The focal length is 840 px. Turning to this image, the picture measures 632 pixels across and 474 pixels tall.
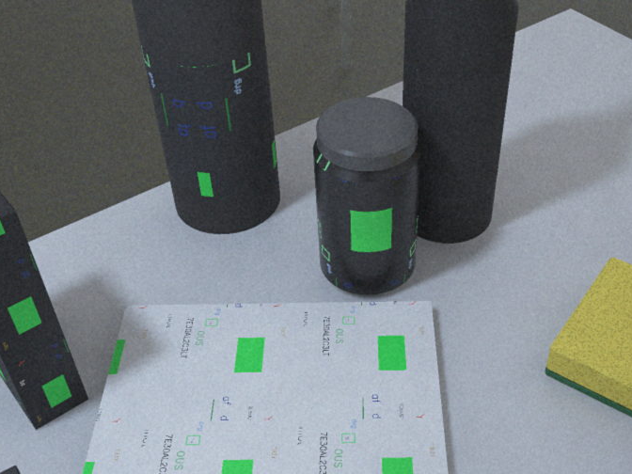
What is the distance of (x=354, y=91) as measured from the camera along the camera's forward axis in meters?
2.382

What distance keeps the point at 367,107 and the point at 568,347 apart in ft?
0.683

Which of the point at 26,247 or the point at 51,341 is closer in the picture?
the point at 26,247

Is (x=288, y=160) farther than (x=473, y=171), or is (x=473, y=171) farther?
(x=288, y=160)

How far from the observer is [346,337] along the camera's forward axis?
22.82 inches

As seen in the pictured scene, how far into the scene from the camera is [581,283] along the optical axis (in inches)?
24.47

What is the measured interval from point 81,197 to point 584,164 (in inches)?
62.44

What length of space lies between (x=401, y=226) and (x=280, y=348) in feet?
0.386

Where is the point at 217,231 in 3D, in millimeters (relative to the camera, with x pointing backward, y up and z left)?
(-678, 4, 79)

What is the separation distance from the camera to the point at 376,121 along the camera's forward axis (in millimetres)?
557

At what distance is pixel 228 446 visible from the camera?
0.521 metres

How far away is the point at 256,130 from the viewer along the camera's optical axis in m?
0.629

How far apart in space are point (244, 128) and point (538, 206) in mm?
252

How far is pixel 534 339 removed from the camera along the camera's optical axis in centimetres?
58.4

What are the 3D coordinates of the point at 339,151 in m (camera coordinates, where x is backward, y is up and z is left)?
(-0.537, 0.054, -0.015)

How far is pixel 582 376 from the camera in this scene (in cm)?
53.9
